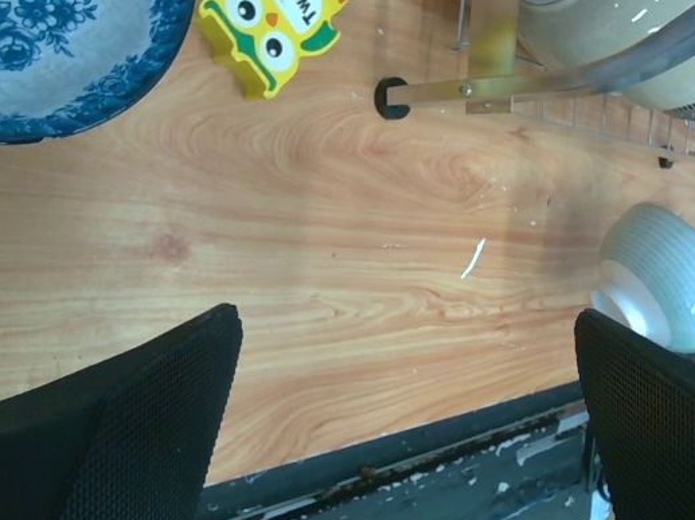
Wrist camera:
Relative to the gripper, how far over to the left or right is the blue floral bowl seen at <10, 12>? A rough figure will do.
Left by 134 millimeters.
Relative to the gripper, how far over to the left or right is the yellow owl block seen at <264, 18>? A rough figure will do.
Left by 64 millimeters.
how far do the fingers have to go forward to get to the yellow owl block seen at <264, 18>
A rough figure will do.
150 millimeters.
